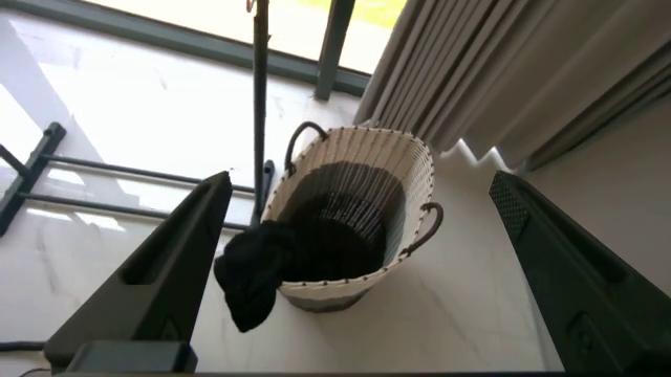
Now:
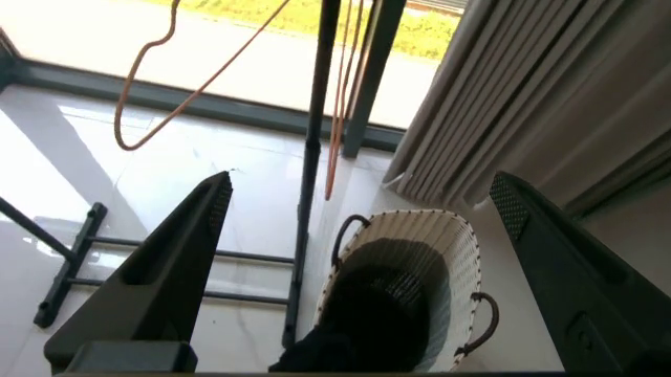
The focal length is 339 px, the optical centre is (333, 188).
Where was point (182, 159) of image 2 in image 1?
[148, 87]
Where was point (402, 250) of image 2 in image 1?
[362, 178]
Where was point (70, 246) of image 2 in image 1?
[24, 161]
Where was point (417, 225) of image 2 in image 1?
[377, 147]
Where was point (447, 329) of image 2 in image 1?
[398, 245]
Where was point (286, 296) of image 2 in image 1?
[248, 223]
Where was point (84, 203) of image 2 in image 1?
[41, 123]
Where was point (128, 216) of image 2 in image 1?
[84, 137]
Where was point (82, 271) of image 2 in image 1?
[36, 187]
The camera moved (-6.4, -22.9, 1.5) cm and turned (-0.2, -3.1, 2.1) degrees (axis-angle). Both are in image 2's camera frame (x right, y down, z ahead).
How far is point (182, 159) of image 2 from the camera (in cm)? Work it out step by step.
Match in image 1: (148, 87)
Lens distortion: small
Corrected for the turn = (148, 87) rotated by (0.2, 3.1, -2.1) degrees = (168, 95)
Disparity in y = 95 - 159 = -64 px
Pixels from centre = 95 - 188 = -93 px
Depth = (focal length * move down - pixels from centre * move ahead) / disparity = (339 * (-22.9) - (-93) * 1.5) / (-64) = (-7763.1 - (-139.5)) / (-64) = -7623.6 / (-64) = 119.1 cm
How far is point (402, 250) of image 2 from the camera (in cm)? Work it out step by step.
Match in image 1: (362, 178)
Lens distortion: small
Corrected for the turn = (362, 178) rotated by (0.2, 3.1, -2.1) degrees = (380, 175)
Disparity in y = 175 - 250 = -75 px
Pixels from centre = 175 - 188 = -13 px
Depth = (focal length * move down - pixels from centre * move ahead) / disparity = (339 * (-22.9) - (-13) * 1.5) / (-75) = (-7763.1 - (-19.5)) / (-75) = -7743.6 / (-75) = 103.2 cm
